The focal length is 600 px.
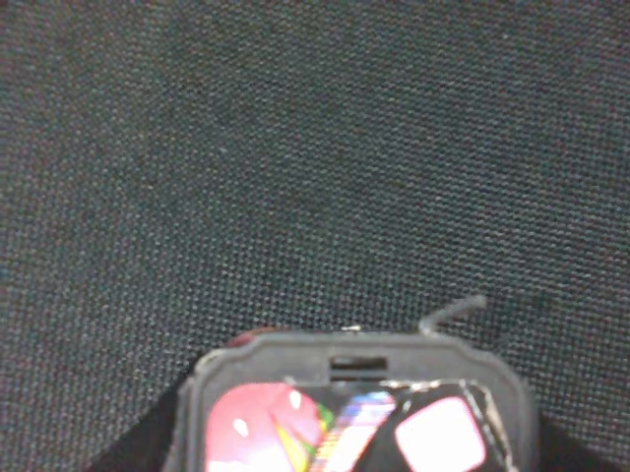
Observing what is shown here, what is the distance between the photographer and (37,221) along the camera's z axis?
143mm

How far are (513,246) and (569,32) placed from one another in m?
0.058

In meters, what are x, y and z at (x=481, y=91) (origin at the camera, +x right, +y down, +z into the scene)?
(0.042, -0.037, 0.154)

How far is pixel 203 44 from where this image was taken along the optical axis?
150 mm

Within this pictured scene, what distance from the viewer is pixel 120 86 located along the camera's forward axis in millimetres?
148

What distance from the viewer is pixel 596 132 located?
0.155m

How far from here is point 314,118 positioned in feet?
0.494

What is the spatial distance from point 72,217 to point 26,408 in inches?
1.78

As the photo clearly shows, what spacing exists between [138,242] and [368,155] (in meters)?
0.060

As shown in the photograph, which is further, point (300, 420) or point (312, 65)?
point (312, 65)

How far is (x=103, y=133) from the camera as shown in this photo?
0.481ft

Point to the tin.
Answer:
(346,413)

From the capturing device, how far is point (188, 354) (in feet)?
0.470

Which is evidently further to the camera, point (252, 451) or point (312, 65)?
point (312, 65)

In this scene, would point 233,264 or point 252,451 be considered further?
point 233,264

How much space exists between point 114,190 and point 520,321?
0.104 m

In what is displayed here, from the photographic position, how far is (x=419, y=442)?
8.1 centimetres

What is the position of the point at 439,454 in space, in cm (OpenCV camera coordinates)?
(1.6, 2.9, 8.1)
